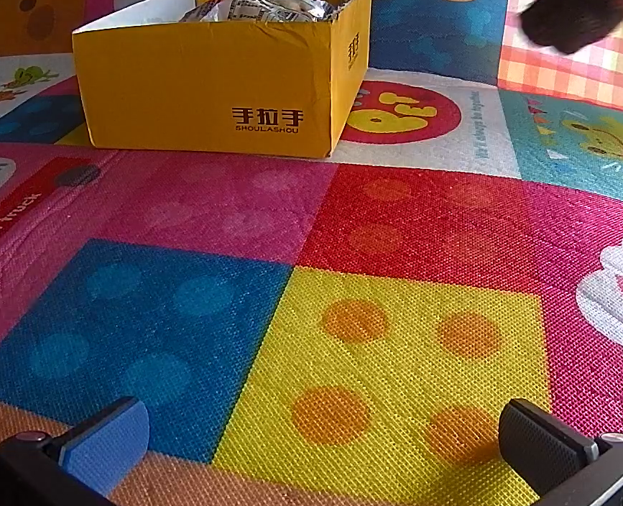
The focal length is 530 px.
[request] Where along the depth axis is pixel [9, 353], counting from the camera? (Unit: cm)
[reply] 17.7 cm.
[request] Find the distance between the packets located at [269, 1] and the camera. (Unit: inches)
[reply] 11.3 in.
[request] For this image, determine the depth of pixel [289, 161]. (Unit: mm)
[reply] 298 mm.
